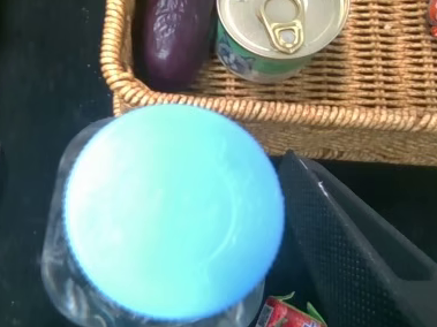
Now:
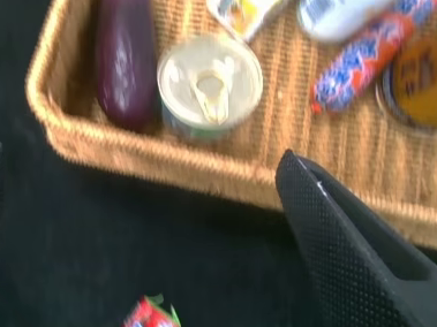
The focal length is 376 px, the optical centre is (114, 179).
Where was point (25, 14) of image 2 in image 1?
out of view
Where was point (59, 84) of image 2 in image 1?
[129, 54]
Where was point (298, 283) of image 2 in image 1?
out of view
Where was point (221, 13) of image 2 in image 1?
out of view
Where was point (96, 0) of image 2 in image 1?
out of view
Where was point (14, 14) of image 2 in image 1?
out of view
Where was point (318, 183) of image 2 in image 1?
on the gripper
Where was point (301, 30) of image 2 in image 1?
out of view
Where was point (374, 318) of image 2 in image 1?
on the gripper
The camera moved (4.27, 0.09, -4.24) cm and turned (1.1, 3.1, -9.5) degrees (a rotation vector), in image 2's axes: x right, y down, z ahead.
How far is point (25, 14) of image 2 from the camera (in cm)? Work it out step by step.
In image 1: out of view, so can't triangulate
Estimated depth ≈ 29.6 cm
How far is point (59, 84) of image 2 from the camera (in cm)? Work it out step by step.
In image 1: (129, 54)
Lens distortion: small
Corrected for the turn = (129, 54) rotated by (-1.1, -3.1, 9.5) degrees = (128, 65)
Shift in x = 128 - 59 = 69 px
Pixels from centre = 128 - 114 = 14 px
Depth = (focal length · move right - pixels from centre · move ahead) / shift = (376 · 4.27 - 14 · (-4.24)) / 69 = (1605.52 - (-59.36)) / 69 = 1664.88 / 69 = 24.1 cm
